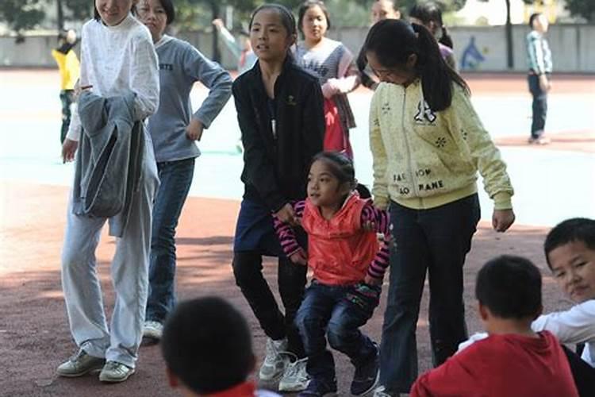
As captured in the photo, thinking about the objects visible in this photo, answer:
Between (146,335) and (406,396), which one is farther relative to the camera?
(146,335)

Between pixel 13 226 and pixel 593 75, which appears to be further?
pixel 593 75

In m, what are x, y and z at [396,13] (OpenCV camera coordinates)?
(0.72, -1.34, 13.64)

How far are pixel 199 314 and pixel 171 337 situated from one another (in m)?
0.09

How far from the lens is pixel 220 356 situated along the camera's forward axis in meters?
4.44

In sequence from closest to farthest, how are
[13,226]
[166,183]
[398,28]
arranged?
[398,28]
[166,183]
[13,226]

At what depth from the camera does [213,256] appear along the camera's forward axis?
15.0 metres

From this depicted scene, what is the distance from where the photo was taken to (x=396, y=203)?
8.43 meters

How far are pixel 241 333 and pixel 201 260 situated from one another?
10.3 m

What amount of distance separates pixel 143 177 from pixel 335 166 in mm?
1188

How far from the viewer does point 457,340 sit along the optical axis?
8417 millimetres

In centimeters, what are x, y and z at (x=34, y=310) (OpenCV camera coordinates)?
(-170, 72, 1211)

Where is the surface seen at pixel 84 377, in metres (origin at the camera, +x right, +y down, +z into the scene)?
(-1.08, 0.91, 9.51)

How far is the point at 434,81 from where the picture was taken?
8.12 metres

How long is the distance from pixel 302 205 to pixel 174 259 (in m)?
2.03

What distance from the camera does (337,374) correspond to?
9.57 meters

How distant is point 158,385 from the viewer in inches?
363

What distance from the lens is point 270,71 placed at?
29.7 feet

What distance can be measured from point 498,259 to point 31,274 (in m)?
8.47

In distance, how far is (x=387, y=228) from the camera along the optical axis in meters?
8.50

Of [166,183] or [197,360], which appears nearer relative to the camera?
[197,360]

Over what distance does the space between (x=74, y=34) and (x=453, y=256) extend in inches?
783

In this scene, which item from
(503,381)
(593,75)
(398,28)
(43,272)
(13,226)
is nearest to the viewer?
(503,381)
